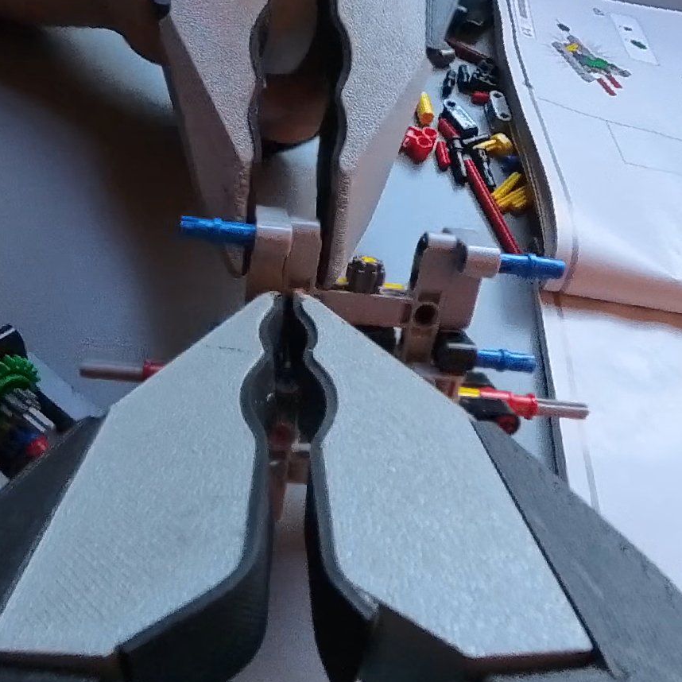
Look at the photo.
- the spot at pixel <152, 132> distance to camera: 28 cm
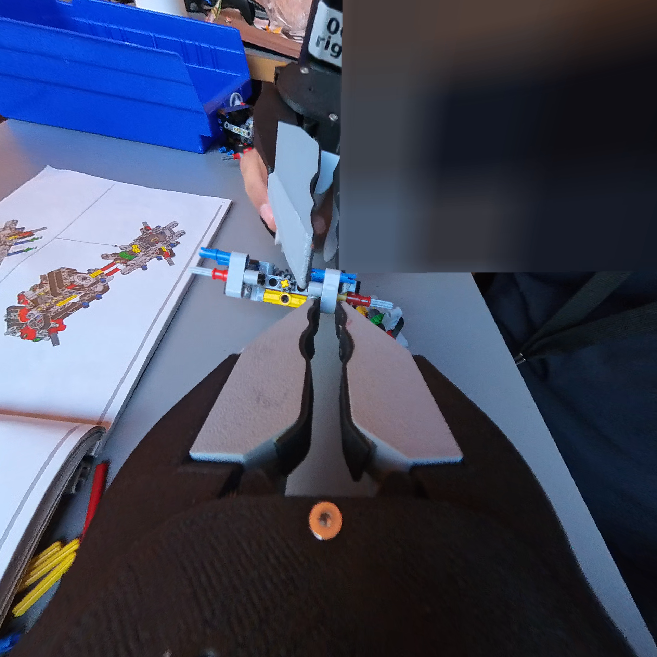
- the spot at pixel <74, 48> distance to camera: 30 cm
